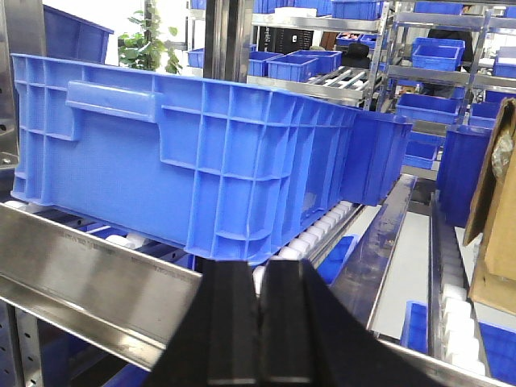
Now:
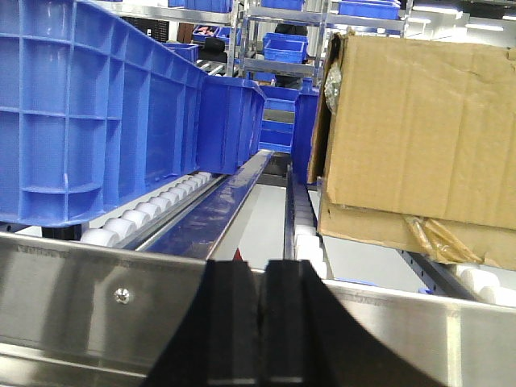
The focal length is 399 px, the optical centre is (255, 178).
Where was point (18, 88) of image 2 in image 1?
[220, 155]
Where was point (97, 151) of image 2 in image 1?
[270, 204]
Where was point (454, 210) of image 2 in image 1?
out of view
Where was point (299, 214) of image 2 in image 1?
[447, 269]
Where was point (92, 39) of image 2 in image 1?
[278, 115]
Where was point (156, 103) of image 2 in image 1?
[315, 150]
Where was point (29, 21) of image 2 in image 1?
[235, 106]
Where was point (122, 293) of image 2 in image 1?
hidden
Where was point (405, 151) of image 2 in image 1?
out of view
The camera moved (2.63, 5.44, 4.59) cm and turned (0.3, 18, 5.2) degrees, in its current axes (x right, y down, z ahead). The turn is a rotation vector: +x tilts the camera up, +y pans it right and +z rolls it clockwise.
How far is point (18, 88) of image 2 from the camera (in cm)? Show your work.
In image 1: (220, 155)
Lens distortion: small
Without the rotation = (220, 155) rotated by (-0.3, -18, -5.2) degrees = (84, 165)
Disparity in y = 165 - 88 = 77 px
Pixels from centre = 165 - 178 = -13 px
Depth = (focal length * move down - pixels from centre * move ahead) / disparity = (399 * 5.44 - (-13) * 4.59) / 77 = (2170.56 - (-59.67)) / 77 = 2230.23 / 77 = 29.0 cm
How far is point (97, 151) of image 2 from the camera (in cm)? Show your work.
In image 1: (270, 204)
Lens distortion: small
Without the rotation = (270, 204) rotated by (-0.3, -18, -5.2) degrees = (144, 211)
Disparity in y = 211 - 151 = 60 px
Pixels from centre = 211 - 178 = 33 px
Depth = (focal length * move down - pixels from centre * move ahead) / disparity = (399 * 5.44 - 33 * 4.59) / 60 = (2170.56 - 151.47) / 60 = 2019.09 / 60 = 33.7 cm
